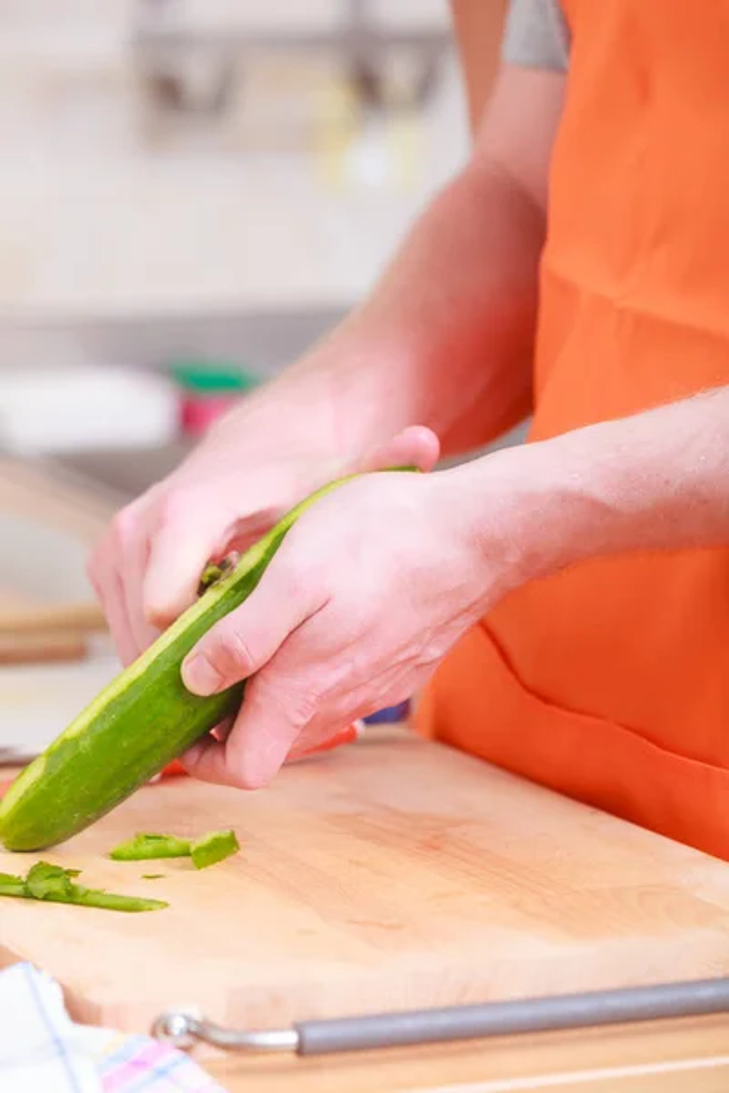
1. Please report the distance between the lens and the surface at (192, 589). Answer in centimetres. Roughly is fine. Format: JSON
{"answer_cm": 152}
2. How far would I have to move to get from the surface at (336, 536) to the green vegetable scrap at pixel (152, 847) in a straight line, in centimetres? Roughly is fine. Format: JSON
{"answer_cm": 20}
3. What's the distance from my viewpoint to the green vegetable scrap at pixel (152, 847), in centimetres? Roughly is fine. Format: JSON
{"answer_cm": 149}
